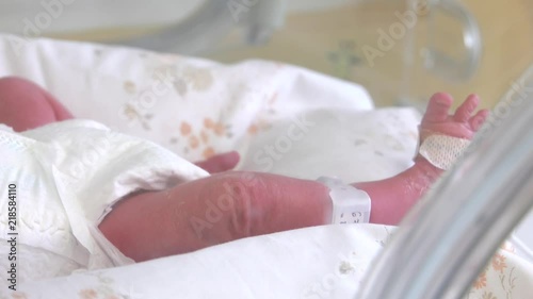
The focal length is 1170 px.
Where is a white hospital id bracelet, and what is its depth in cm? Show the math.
Location: (346, 202)
Edges: (323, 177), (367, 222)
Size in the image = √((367 - 323)² + (222 - 177)²) = 63 px
Physical size ≈ 3.1 cm
Depth = focal length × physical size / size in the image = 1170 × 3.1 / 63 = 57.6 cm
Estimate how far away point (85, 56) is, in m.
0.767
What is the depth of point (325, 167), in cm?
66.2
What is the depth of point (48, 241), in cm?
55.7
